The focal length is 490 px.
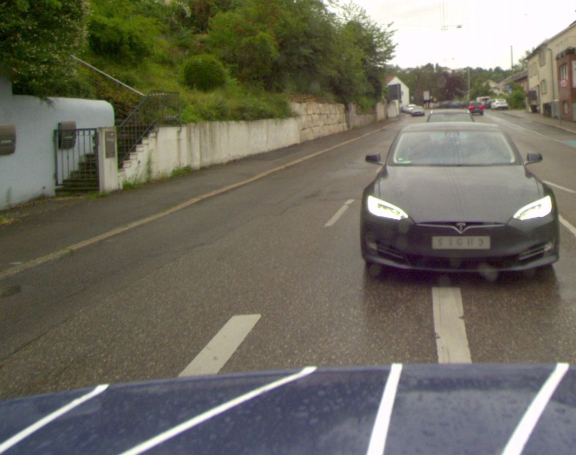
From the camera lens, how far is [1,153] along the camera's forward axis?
1084cm

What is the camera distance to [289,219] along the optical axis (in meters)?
8.64

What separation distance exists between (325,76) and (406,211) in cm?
3111

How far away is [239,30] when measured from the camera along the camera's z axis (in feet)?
68.7

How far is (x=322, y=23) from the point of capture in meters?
27.9

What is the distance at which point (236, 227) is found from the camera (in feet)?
27.7

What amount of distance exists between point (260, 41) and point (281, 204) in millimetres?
12109

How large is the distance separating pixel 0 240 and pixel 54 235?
0.70m

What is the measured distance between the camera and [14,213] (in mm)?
11293

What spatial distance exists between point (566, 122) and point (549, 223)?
31.2m

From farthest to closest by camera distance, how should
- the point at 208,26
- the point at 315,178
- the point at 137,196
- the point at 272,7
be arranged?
the point at 208,26 > the point at 272,7 > the point at 315,178 > the point at 137,196

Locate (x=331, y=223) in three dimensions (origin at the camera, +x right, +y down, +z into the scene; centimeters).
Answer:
(75, -7, 795)

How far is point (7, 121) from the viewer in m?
10.9

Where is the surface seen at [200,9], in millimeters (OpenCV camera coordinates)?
(-4428, -11108, 25007)

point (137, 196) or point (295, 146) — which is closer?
point (137, 196)

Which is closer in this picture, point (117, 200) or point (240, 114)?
point (117, 200)

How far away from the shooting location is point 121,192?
12.4 m

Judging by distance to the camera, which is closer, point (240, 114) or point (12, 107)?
point (12, 107)

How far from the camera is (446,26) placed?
37899 millimetres

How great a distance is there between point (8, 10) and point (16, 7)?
1.15 meters

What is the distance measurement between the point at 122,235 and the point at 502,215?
6302 millimetres

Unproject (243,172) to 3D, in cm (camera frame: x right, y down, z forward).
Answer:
(-118, -165, 1514)

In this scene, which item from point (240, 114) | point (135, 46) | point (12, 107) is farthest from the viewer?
point (240, 114)
